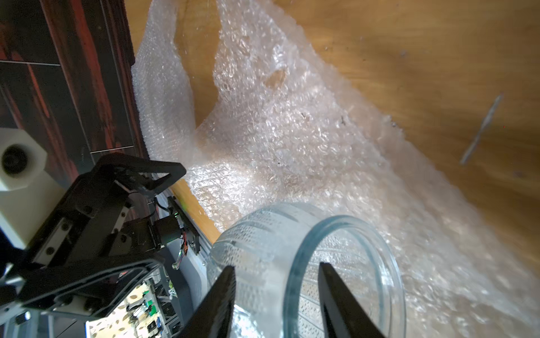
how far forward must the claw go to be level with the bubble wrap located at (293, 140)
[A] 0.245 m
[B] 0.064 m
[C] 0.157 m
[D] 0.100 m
[D] 0.100 m
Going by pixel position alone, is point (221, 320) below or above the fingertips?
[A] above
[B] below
[B] below
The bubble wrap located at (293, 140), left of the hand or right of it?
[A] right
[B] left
[A] right
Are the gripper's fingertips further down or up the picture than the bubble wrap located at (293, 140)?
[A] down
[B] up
[A] down
